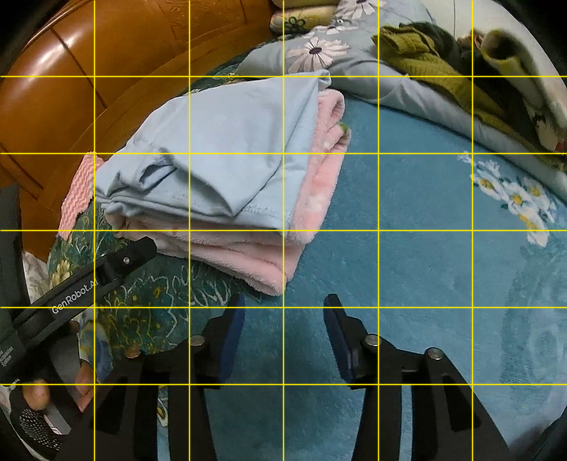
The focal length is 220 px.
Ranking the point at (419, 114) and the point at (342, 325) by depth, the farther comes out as the point at (419, 114).
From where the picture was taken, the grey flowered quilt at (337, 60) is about 25.8cm away.
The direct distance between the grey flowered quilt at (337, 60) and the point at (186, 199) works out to 34.2cm.
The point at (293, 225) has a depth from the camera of 12.3cm.
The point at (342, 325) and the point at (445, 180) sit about 22.1cm from each other.
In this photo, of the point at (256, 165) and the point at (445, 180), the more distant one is the point at (445, 180).
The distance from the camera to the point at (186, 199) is 12.7cm.
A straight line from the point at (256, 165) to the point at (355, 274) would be 11.1cm long.
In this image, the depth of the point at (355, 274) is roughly 16.8cm.
